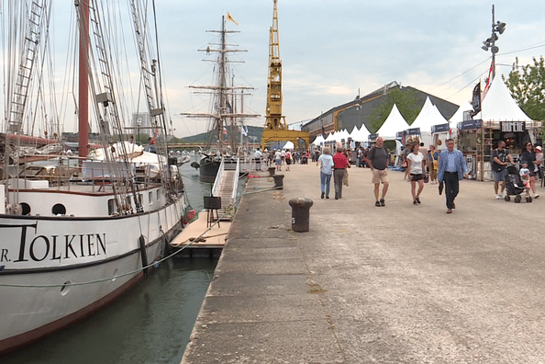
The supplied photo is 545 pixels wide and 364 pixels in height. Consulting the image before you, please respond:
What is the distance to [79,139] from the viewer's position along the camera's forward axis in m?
15.8

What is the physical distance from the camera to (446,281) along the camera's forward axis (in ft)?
19.7

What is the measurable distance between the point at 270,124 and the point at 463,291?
6550cm

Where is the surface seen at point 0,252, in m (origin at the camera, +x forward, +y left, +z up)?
(6.35, 3.44, -0.89)

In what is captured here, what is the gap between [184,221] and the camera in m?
18.2

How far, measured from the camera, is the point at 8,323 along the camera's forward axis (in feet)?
21.6

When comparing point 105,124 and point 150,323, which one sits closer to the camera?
point 150,323

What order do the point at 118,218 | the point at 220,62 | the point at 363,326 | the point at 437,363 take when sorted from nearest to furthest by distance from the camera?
1. the point at 437,363
2. the point at 363,326
3. the point at 118,218
4. the point at 220,62

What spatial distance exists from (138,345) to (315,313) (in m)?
3.84

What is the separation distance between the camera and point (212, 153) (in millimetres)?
54500

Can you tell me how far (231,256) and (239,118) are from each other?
63.1m

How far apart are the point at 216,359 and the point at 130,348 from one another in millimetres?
4000

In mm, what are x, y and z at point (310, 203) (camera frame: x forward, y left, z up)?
(9453, -716, -406)

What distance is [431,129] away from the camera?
2658 cm

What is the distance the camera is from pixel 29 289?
6734 mm

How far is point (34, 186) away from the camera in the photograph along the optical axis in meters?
9.34

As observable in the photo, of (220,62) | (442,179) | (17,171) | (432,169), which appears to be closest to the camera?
(17,171)

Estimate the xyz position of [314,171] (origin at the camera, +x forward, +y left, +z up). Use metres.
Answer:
(36.09, -3.00, 0.76)

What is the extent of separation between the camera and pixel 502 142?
1375 cm

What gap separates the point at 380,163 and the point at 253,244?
17.8ft

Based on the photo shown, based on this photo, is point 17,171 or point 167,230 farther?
point 167,230

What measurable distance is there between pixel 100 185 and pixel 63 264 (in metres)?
5.18
